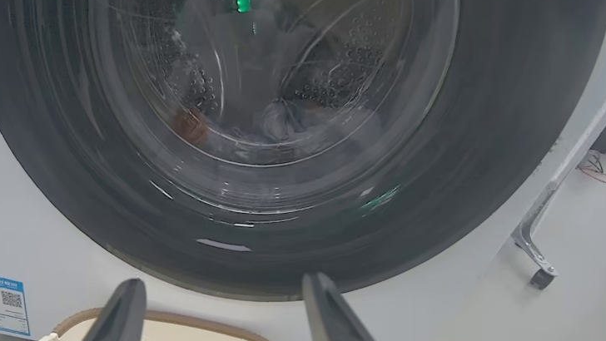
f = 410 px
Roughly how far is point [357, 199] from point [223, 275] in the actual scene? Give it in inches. Around 5.7 in.
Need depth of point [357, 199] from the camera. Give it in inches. It's about 15.6 in away.
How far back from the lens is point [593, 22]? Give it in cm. It's about 30.9 cm away.
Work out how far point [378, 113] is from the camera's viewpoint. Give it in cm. Roughly 40.1 cm from the viewpoint.
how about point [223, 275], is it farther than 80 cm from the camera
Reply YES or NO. NO.
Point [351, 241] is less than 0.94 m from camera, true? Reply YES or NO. YES.
